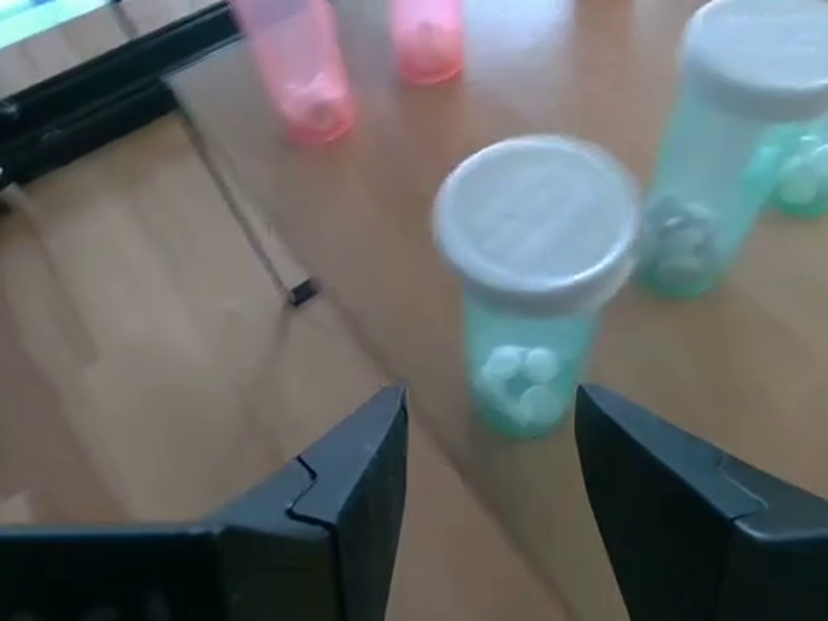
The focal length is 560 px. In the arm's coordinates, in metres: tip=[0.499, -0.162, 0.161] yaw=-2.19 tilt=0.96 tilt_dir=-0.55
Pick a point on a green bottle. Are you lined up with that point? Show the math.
Green bottle: pixel (535, 283)
Where the gripper would land if lowered straight down: (501, 405)
Error right in the image ≈ 0.005 m
Error up in the image ≈ 0.001 m
Image right, in the arm's axes = (cos(yaw), sin(yaw)) = (cos(-2.19), sin(-2.19)) = (-0.580, -0.814)
Image up, in the arm's axes = (-sin(yaw), cos(yaw)) = (0.814, -0.580)
Move = error right × image right + error up × image up = 0.005 × (-0.580, -0.814) + 0.001 × (0.814, -0.580) = (-0.002, -0.005) m
Target = tip + move = (0.499, -0.162) + (-0.002, -0.005) = (0.497, -0.167) m
Distance to move = √((-0.002)² + (-0.005)²) = 0.005 m
Lined up (within 0.02 m)? 0.005 < 0.02, so yes
